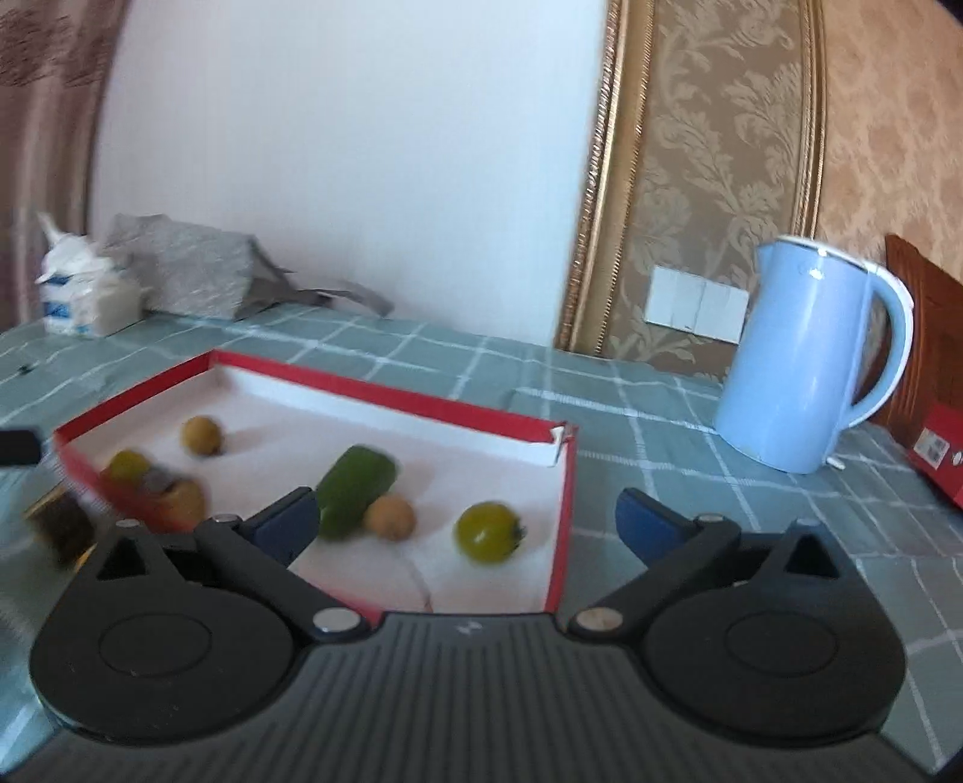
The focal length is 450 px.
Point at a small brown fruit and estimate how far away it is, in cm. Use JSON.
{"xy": [389, 517], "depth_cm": 22.6}
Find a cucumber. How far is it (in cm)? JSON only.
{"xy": [362, 474], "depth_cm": 24.8}
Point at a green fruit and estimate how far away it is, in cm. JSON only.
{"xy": [489, 531], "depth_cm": 21.5}
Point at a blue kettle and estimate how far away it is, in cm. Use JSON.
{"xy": [787, 406], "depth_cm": 36.6}
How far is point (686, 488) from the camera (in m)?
0.33
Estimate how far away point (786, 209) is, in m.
0.56
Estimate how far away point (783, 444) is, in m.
0.37
